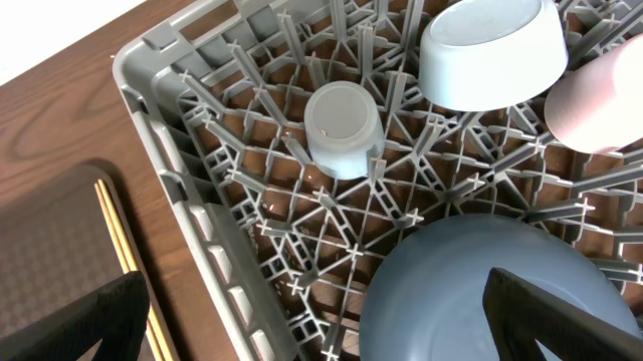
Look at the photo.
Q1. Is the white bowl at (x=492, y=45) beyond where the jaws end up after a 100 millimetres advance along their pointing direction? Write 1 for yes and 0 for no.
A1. 1

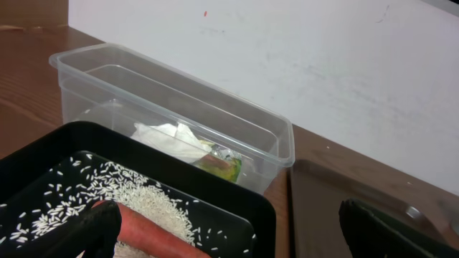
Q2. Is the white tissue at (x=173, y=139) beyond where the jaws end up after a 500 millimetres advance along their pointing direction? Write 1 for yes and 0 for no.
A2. 0

